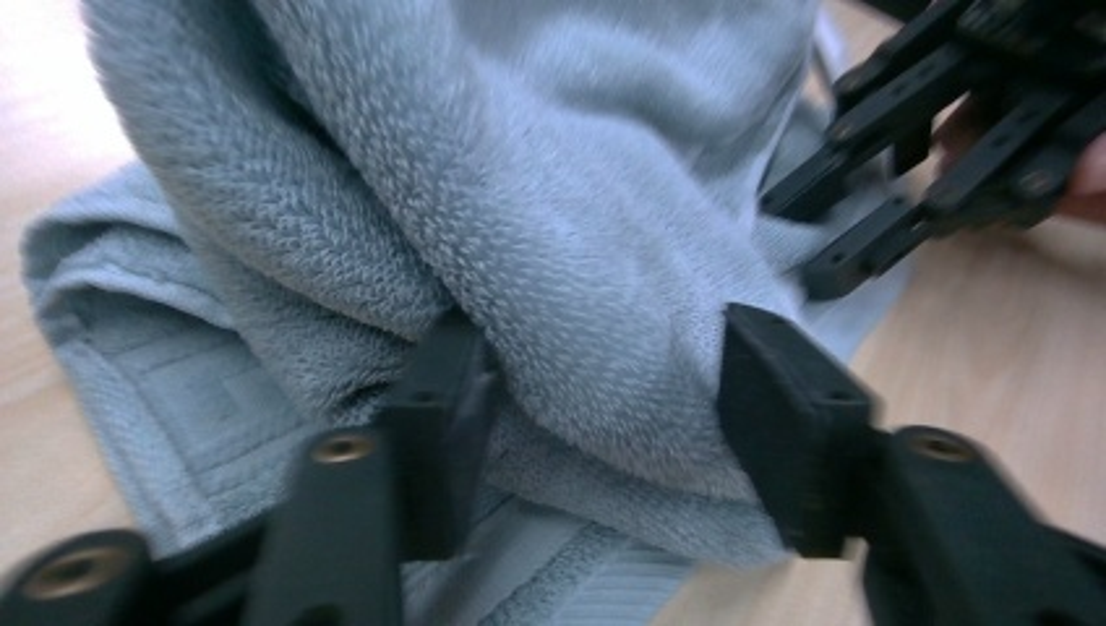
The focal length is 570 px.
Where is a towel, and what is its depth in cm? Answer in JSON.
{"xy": [588, 262], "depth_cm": 8.8}
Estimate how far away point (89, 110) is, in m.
0.19
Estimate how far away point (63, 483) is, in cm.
12.3
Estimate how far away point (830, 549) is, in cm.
7.4
